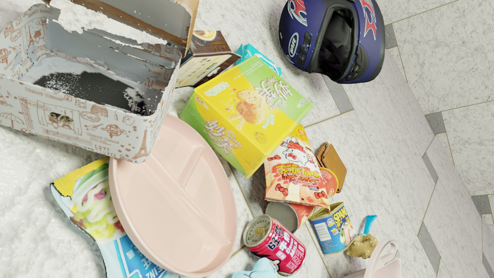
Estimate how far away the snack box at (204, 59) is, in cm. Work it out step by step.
Opposite edges: (181, 59), (238, 59)
True span across the view: about 9.3 cm
Span in the image = 238 - 181 = 57 px
Focal length: about 350 px
Depth = focal length * true span / span in the image = 350 * 9.3 / 57 = 57.1 cm
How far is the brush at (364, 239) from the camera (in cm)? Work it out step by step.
Opposite edges: (377, 215), (352, 257)
True span across the view: about 12.0 cm
Span in the image = sqrt((377 - 352)^2 + (257 - 215)^2) = 49 px
Depth = focal length * true span / span in the image = 350 * 12.0 / 49 = 85.7 cm
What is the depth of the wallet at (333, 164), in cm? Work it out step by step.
Opposite edges: (319, 147), (342, 186)
True span across the view: about 11.7 cm
Span in the image = sqrt((342 - 319)^2 + (186 - 147)^2) = 45 px
Depth = focal length * true span / span in the image = 350 * 11.7 / 45 = 91.0 cm
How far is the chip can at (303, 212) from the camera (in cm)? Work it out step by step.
Opposite edges: (277, 220), (332, 172)
True span across the view: about 14.7 cm
Span in the image = sqrt((332 - 277)^2 + (220 - 172)^2) = 73 px
Depth = focal length * true span / span in the image = 350 * 14.7 / 73 = 70.5 cm
